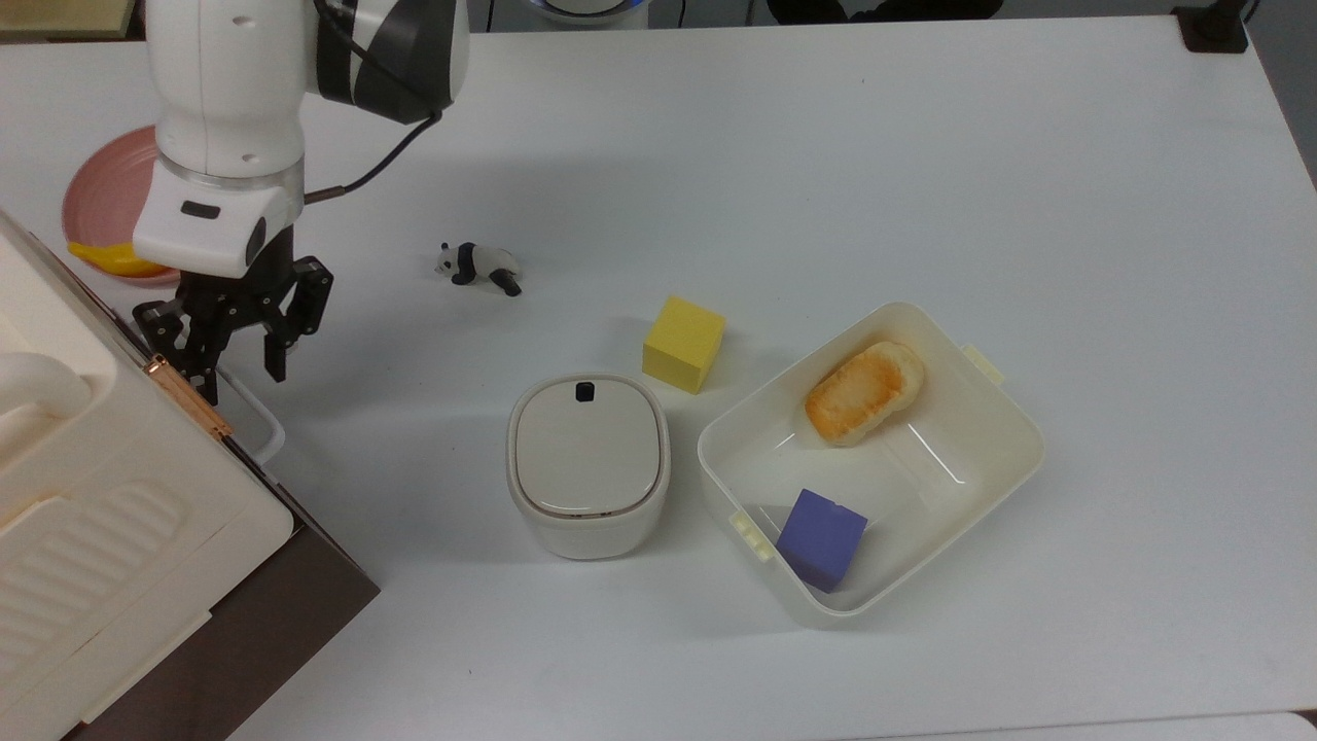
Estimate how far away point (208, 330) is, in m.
0.680
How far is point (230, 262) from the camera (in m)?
0.549
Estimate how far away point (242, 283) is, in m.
0.624
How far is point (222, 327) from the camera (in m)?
0.662
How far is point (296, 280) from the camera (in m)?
0.700
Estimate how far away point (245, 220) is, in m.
0.561
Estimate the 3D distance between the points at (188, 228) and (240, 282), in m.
0.080
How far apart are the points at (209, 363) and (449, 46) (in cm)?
29.7
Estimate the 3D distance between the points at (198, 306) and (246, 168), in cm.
13.4
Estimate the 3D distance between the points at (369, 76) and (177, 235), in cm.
15.7
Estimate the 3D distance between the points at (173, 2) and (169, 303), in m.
0.227
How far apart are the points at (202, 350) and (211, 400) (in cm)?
5.4
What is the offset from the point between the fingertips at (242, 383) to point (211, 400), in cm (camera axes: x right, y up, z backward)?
-1.1, -1.3, 2.7
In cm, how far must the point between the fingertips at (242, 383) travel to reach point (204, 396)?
3.5
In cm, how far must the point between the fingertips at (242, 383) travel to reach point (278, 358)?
3.7
